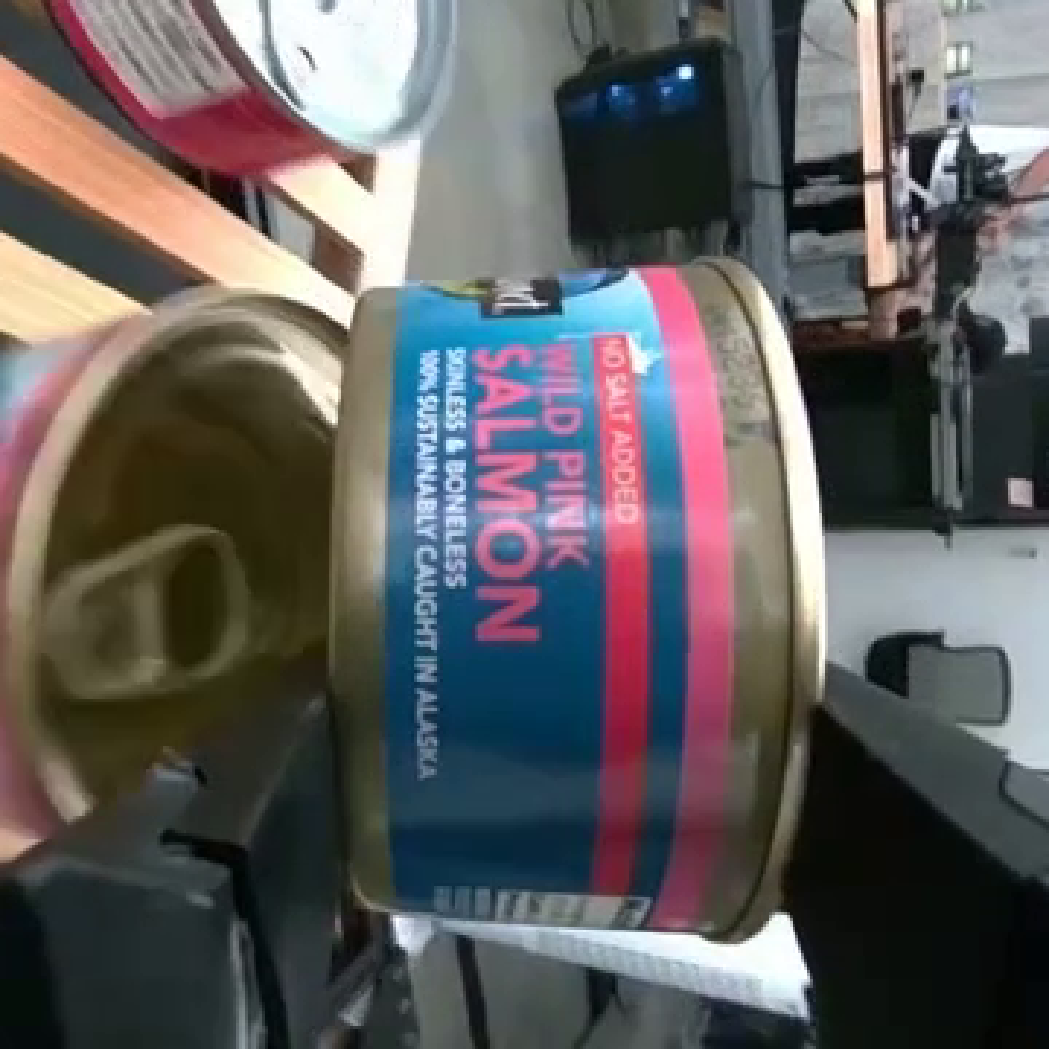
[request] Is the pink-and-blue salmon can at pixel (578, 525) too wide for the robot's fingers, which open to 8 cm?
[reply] no
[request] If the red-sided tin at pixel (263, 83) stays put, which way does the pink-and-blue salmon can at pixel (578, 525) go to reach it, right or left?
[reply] left
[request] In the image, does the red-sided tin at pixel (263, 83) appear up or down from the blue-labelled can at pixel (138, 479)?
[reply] up
